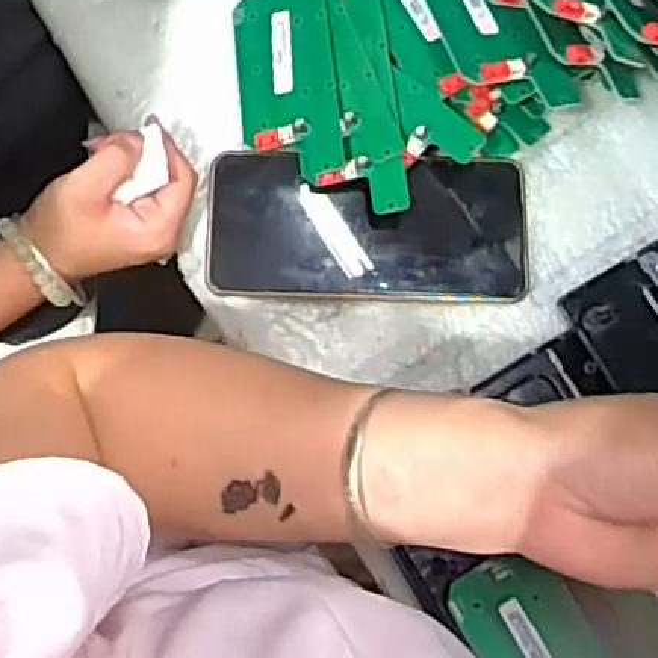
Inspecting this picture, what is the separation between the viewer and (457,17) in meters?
0.444

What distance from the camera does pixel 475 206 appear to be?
0.464 m

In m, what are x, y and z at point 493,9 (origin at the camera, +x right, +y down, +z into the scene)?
(0.086, -0.166, 0.449)

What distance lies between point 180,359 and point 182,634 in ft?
0.428

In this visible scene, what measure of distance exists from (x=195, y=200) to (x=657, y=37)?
247 mm

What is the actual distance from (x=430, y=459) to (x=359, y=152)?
18.2 centimetres

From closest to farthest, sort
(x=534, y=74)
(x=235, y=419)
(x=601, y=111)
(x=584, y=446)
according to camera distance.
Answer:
(x=584, y=446) → (x=235, y=419) → (x=534, y=74) → (x=601, y=111)

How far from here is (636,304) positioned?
47.3 cm

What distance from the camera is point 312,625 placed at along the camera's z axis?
0.902 feet

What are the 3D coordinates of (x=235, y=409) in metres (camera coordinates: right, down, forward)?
(-0.037, 0.030, 0.350)

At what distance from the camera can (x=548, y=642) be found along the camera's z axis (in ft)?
1.458

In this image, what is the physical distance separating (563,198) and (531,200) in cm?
1.7

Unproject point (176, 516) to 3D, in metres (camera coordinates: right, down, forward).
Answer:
(-0.060, 0.072, 0.355)

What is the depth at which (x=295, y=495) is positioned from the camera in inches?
13.43

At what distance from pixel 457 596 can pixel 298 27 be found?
299mm

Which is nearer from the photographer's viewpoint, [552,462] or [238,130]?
[552,462]

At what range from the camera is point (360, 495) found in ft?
1.090

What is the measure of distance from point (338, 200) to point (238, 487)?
17.3 centimetres

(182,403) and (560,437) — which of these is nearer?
(560,437)

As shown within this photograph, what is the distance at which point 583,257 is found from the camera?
48.0cm

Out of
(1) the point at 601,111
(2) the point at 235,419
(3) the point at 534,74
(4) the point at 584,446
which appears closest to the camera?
(4) the point at 584,446

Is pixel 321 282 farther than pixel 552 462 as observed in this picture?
Yes

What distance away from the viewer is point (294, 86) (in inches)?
18.03
